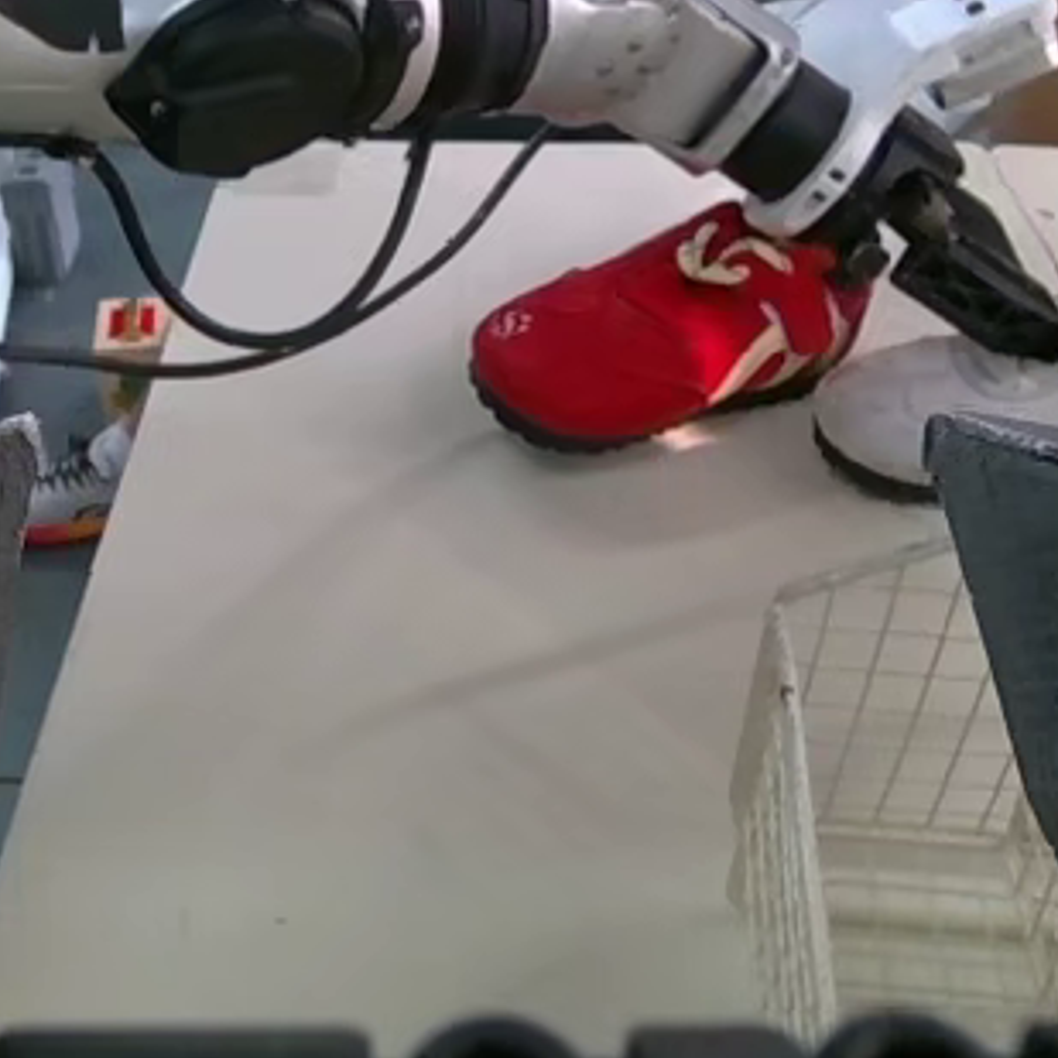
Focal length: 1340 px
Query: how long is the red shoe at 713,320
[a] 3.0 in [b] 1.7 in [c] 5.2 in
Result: [c]
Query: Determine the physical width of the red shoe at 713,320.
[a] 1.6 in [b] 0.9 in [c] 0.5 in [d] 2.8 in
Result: [d]
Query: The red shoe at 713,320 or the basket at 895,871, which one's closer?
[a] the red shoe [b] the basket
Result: [b]
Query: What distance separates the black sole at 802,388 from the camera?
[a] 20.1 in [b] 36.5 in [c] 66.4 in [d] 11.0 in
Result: [a]
